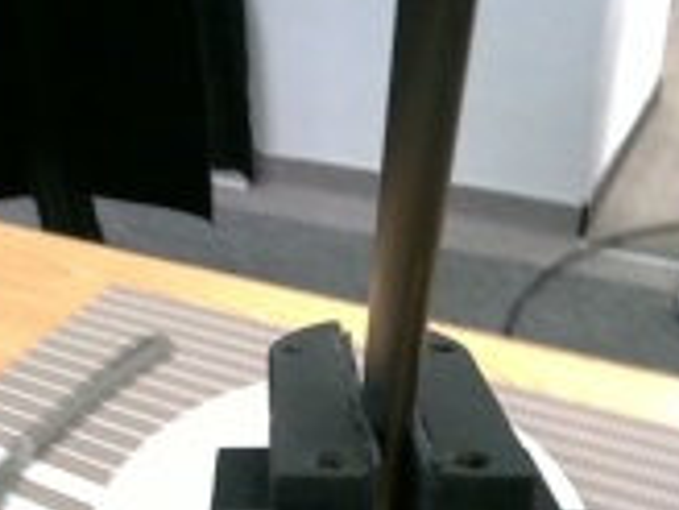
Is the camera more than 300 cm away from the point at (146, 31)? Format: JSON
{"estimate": false}
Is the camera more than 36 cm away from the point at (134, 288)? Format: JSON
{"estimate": true}
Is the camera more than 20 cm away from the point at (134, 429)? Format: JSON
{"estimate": true}
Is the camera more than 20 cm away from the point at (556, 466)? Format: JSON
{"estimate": true}
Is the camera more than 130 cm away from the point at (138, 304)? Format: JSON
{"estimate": false}
